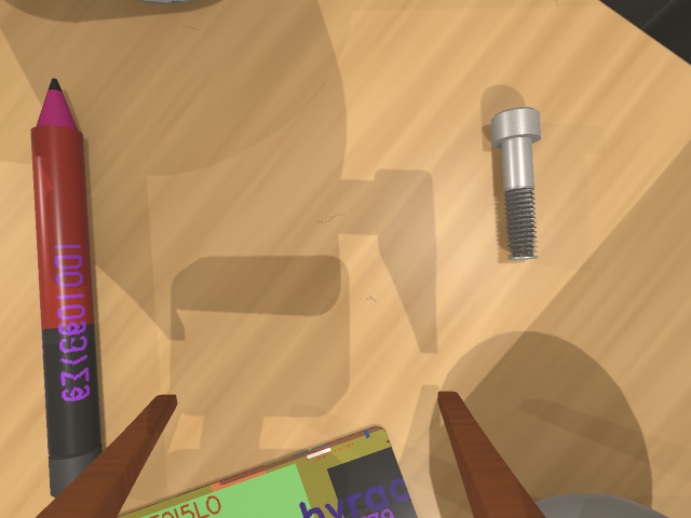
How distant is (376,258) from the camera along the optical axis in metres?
0.124

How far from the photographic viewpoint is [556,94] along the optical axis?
0.123 m

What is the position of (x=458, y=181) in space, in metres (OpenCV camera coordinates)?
(0.033, -0.022, 0.124)

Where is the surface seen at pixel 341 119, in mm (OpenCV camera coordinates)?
(-1, -41, 127)

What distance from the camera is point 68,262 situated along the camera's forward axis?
118mm

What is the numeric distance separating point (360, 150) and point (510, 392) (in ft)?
0.266

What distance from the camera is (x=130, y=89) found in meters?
0.131

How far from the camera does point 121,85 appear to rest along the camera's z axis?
0.431ft

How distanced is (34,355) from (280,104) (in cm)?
10.6

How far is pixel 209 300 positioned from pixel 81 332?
35 millimetres

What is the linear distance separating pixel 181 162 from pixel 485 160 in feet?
0.294

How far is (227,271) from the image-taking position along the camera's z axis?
0.127 m

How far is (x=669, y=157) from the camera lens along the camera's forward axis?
4.74 inches

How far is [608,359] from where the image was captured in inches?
4.69
